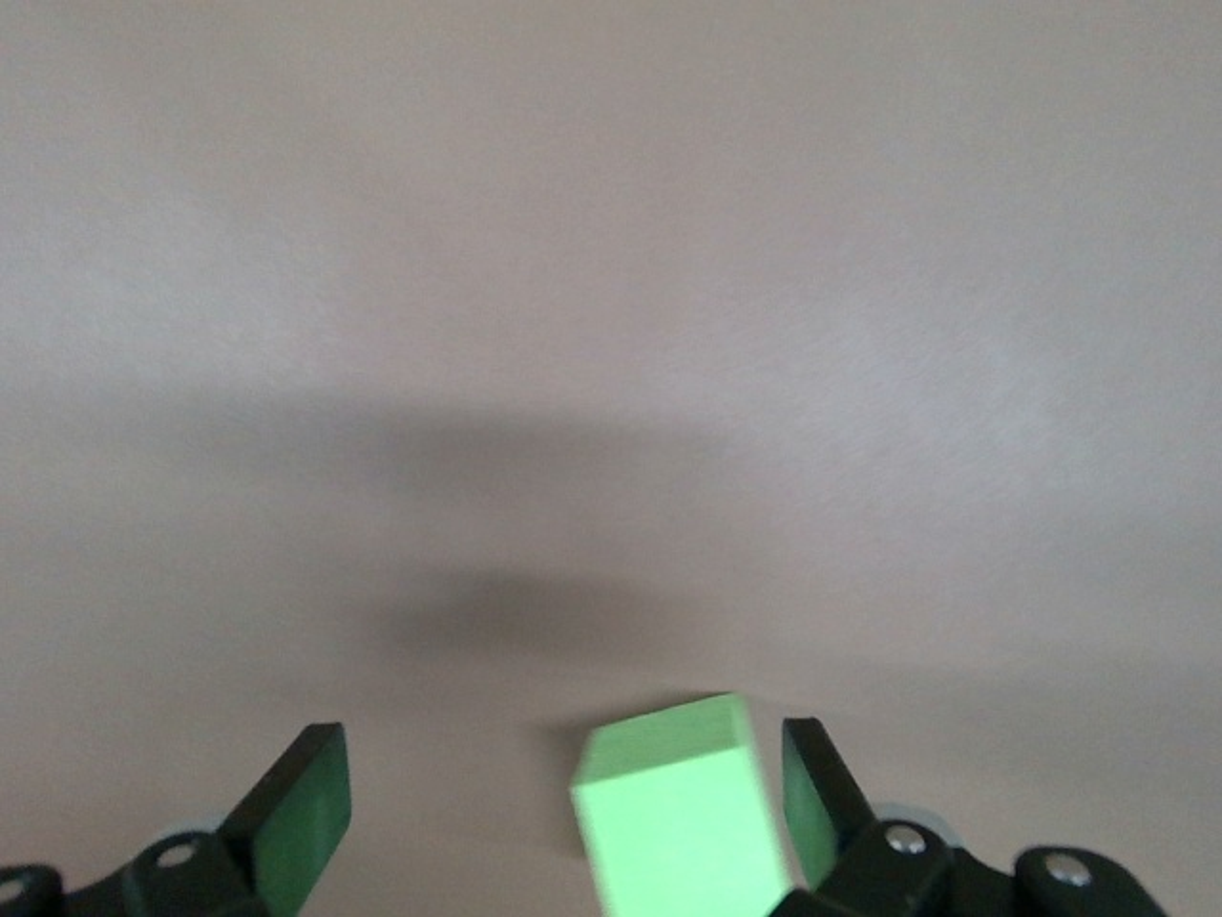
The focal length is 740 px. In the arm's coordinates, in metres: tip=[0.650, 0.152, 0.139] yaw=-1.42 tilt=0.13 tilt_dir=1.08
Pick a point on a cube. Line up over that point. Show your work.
Cube: at (676, 822)
Where the gripper would land: (622, 595)
Error right in the picture ≈ 0.022 m
Error up in the picture ≈ -0.062 m
Picture right, in the arm's axes = (cos(yaw), sin(yaw)) = (cos(-1.42), sin(-1.42)) = (0.150, -0.989)
Picture up, in the arm's axes = (-sin(yaw), cos(yaw)) = (0.989, 0.150)
Move = error right × picture right + error up × picture up = 0.022 × (0.150, -0.989) + (-0.062) × (0.989, 0.150) = (-0.058, -0.031) m
Target = tip + move = (0.650, 0.152) + (-0.058, -0.031) = (0.592, 0.121) m
Distance to move = √((-0.058)² + (-0.031)²) = 0.066 m
Lined up to begin with (within 0.02 m)? 0.066 ≥ 0.02, so no
